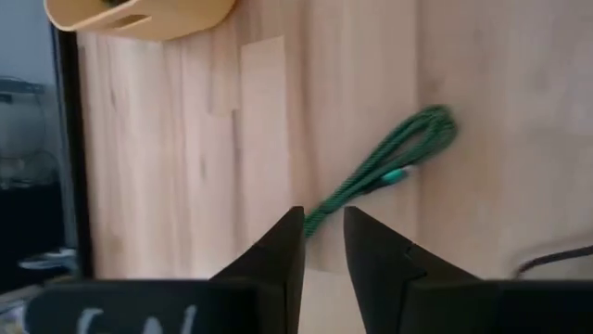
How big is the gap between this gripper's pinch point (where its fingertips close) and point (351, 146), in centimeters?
10.6

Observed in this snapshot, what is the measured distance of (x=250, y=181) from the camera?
250 mm

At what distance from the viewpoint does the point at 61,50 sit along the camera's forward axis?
0.355 metres

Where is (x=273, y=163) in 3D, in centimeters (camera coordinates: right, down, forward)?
(-2.0, -0.5, 23.8)

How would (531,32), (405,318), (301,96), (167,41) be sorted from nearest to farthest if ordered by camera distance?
(405,318)
(531,32)
(301,96)
(167,41)

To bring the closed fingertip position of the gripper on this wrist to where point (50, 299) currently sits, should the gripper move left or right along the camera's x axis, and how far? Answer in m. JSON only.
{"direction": "left", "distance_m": 0.040}

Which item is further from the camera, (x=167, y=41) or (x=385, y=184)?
(x=167, y=41)

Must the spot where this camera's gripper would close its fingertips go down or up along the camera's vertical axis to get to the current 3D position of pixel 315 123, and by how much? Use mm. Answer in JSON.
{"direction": "up", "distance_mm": 52}

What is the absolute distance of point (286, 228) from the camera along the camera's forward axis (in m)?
0.085

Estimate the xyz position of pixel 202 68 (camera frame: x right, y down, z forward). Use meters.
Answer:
(-0.087, -0.091, 0.268)

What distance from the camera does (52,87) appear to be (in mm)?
370

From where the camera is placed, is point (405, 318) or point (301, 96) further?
point (301, 96)

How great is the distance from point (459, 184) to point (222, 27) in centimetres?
22.0

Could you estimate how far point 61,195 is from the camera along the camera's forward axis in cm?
37.8

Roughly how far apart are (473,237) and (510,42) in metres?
0.110

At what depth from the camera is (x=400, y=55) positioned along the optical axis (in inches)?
7.36

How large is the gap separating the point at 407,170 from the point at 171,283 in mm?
171

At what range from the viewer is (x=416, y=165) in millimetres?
187

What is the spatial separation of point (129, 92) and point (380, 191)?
0.936ft

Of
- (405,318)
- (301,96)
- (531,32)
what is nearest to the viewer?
(405,318)

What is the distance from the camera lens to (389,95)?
192 millimetres

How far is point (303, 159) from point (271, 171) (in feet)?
0.102

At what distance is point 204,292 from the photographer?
3.5cm

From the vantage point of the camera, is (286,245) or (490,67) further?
(490,67)

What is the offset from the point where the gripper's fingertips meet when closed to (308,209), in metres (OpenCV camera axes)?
(-0.003, 0.011, 0.116)

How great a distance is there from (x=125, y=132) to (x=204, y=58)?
137 millimetres

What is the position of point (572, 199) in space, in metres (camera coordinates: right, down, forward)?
(0.140, 0.015, 0.152)
